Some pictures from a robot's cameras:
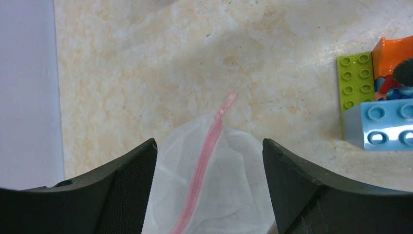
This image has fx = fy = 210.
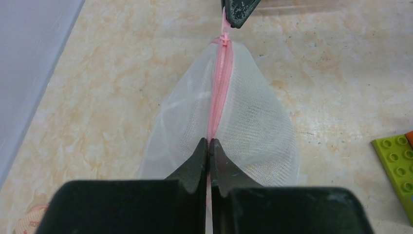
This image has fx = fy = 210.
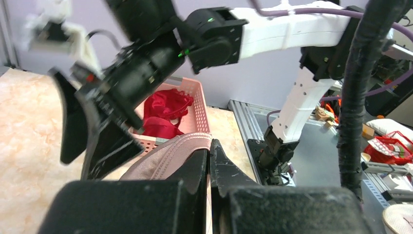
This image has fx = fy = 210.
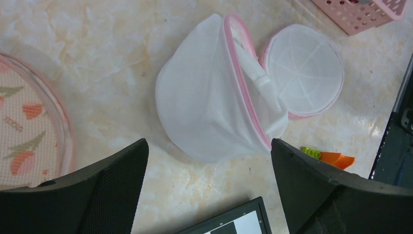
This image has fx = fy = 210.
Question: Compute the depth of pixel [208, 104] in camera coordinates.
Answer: Approximately 0.203 m.

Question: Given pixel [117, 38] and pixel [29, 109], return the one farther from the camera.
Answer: Pixel [117, 38].

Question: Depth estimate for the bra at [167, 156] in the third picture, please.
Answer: Approximately 0.130 m.

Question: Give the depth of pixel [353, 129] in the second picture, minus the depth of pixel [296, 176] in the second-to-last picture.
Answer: -0.396 m.

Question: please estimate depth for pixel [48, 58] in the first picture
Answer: Approximately 0.521 m.

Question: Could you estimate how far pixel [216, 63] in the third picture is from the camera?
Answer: Approximately 0.277 m.

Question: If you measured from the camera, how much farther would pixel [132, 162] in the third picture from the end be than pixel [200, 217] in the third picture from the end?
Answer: Approximately 0.258 m.

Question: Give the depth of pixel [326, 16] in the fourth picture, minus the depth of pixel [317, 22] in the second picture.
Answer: 0.066 m.

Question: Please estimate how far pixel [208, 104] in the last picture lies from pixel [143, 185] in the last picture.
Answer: Approximately 0.150 m.

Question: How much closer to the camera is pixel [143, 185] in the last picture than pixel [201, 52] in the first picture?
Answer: 0.054 m.

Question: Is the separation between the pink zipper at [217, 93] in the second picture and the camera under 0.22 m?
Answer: Yes.

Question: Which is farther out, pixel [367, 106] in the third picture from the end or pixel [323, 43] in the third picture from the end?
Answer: Pixel [323, 43] in the third picture from the end.

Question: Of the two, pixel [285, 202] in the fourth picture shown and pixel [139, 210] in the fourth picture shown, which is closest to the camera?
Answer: Pixel [285, 202] in the fourth picture shown.

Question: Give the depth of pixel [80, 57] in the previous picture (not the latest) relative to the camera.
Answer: Approximately 0.203 m.

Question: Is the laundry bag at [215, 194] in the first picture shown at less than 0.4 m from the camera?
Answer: Yes.

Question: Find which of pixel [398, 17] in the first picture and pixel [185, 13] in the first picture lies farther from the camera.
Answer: Pixel [185, 13] in the first picture.

